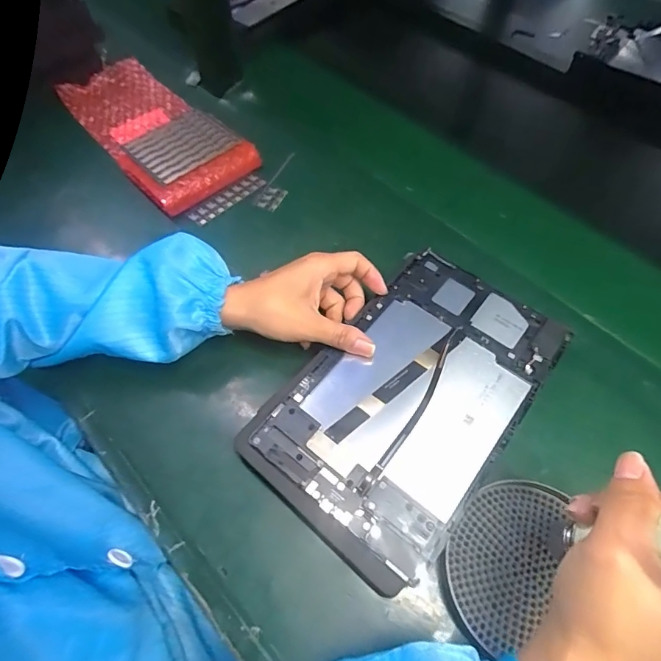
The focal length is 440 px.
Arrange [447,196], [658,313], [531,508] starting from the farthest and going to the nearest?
[447,196] → [658,313] → [531,508]

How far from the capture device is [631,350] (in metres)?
0.386

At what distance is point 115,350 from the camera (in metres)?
0.343

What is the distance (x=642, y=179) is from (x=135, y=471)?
0.645m

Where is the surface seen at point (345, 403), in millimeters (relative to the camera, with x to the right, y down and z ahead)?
(12, 56, 336)

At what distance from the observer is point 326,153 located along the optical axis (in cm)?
50.7

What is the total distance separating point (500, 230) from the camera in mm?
463

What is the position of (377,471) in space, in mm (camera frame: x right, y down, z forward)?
(33, 100, 308)

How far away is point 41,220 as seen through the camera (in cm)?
51.3

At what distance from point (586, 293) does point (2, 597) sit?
485 mm

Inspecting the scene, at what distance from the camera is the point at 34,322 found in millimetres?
334

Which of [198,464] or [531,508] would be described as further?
[198,464]

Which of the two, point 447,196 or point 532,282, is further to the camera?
point 447,196

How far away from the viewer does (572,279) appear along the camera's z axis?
0.427 m

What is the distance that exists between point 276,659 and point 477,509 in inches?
6.50

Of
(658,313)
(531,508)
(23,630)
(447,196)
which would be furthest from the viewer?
(447,196)

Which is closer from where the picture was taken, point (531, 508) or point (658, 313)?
point (531, 508)

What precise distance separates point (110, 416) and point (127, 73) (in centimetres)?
48.6

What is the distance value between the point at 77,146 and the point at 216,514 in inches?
19.02

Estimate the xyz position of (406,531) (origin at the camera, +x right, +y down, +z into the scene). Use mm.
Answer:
(50, 133, 288)

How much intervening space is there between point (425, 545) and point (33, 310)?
0.332m

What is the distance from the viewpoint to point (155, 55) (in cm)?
62.6

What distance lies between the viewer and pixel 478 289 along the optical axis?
387 millimetres
